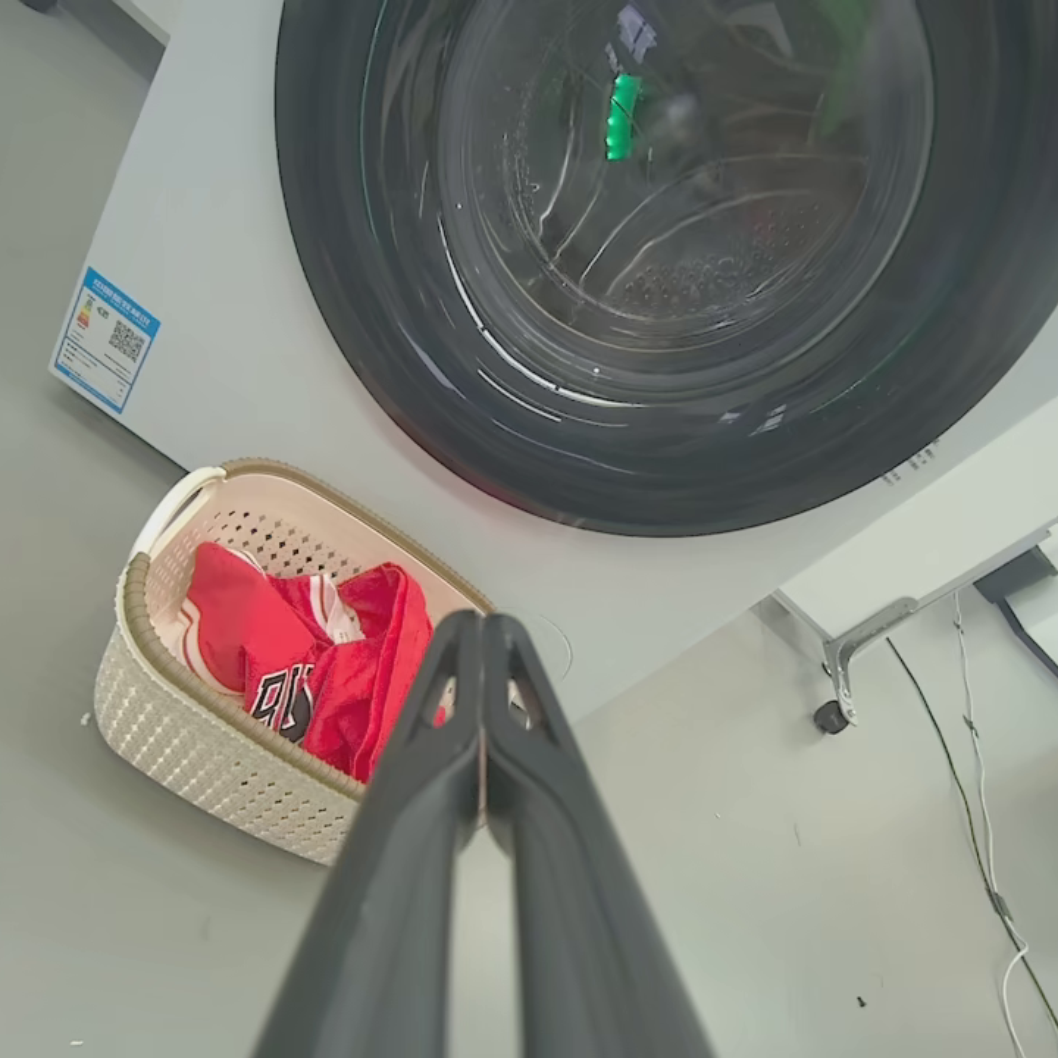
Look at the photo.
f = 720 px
Is the 38 mm finger gap too small to fit the small blue label at pixel column 110, row 332?
(A) No (B) Yes
-> B
Move the basket at pixel column 247, row 504, not the camera: which way, horizontally, gets it centred in the image?
(A) left (B) right
-> B
If the robot picked up the small blue label at pixel column 110, row 332 and carried it over to the basket at pixel column 247, row 504, would it move up or down in the image?
(A) down (B) up
-> A
Which direction, right or left, gets the washing machine at pixel column 619, row 269 over to the basket at pixel column 247, row 504?
(A) right (B) left
-> B
vertically in the picture, does the basket at pixel column 247, row 504 go down or up to reach the washing machine at pixel column 619, row 269?
(A) down (B) up
-> B
With the washing machine at pixel column 619, row 269 as reference, choose right or left: where is the small blue label at pixel column 110, row 332 in the image?
(A) left (B) right
-> A
